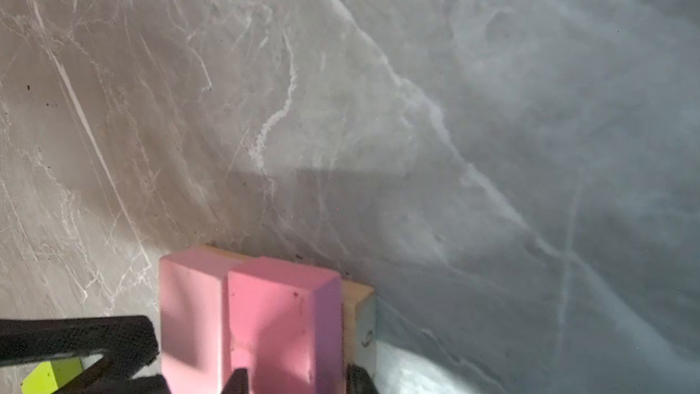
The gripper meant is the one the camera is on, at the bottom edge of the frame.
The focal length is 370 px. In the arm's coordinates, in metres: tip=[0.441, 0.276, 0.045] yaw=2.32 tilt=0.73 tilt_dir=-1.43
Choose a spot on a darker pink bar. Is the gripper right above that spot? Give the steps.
Darker pink bar: pixel (279, 312)
Where the gripper would land: (294, 387)
Offset right in the picture ~ -0.003 m
Offset up in the picture ~ 0.018 m
Picture right, in the arm's axes = (cos(yaw), sin(yaw)) = (cos(2.32), sin(2.32)) = (-0.681, 0.732)
Picture up, in the arm's axes = (-sin(yaw), cos(yaw)) = (-0.732, -0.681)
Move = offset right * picture right + offset up * picture up = -0.003 * (-0.681, 0.732) + 0.018 * (-0.732, -0.681) = (-0.011, -0.014) m
New position = tip + move = (0.441, 0.276) + (-0.011, -0.014) = (0.430, 0.262) m
Distance to move = sqrt((-0.011)**2 + (-0.014)**2) = 0.018 m
Lined up (within 0.02 m)? 0.018 < 0.02, so yes
